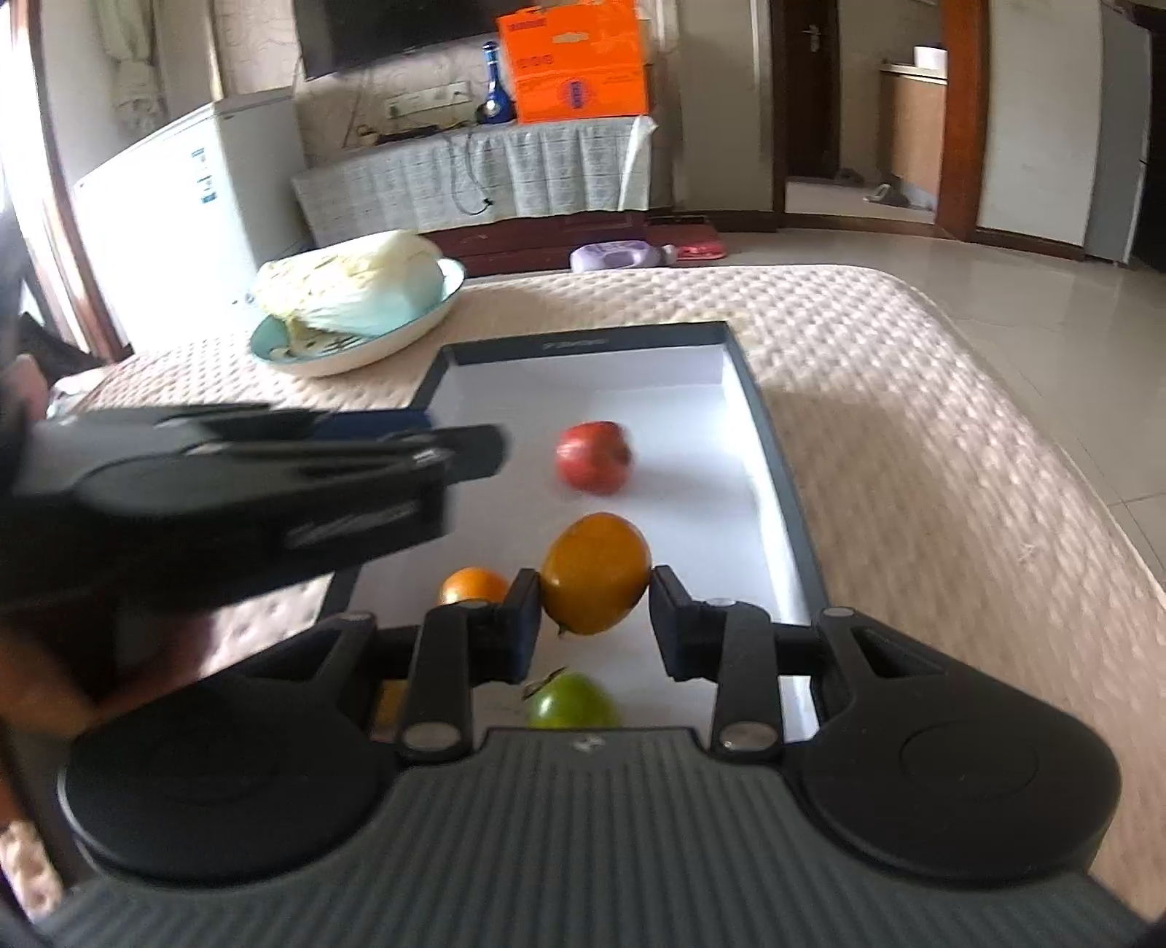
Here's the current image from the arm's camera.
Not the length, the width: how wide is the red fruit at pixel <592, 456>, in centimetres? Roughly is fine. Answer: Best guess: 4 centimetres.
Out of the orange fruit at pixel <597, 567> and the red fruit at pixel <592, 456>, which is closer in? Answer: The orange fruit is the nearer one.
